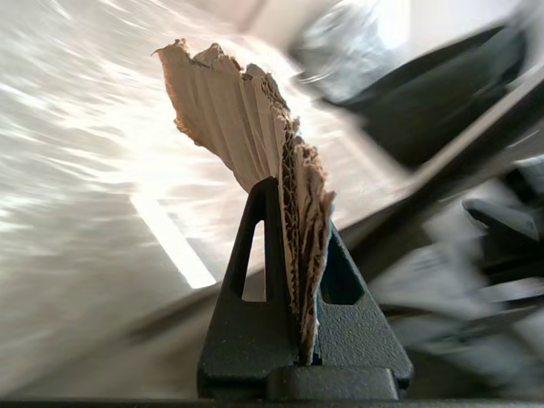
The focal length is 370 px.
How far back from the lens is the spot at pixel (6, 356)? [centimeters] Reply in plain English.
The z-distance from the camera to the spot at pixel (6, 356) is 12.2cm.
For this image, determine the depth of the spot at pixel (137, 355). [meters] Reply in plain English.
In camera coordinates, the spot at pixel (137, 355) has a depth of 0.154m.
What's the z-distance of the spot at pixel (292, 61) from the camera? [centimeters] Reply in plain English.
The camera is separated from the spot at pixel (292, 61) by 98.1cm.
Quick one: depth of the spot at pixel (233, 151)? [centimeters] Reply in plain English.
The camera is separated from the spot at pixel (233, 151) by 13.9cm.
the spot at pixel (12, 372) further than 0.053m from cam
yes
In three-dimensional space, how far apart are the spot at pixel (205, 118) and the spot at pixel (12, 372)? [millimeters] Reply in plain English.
The vector from the spot at pixel (205, 118) to the spot at pixel (12, 372) has a length of 114mm.
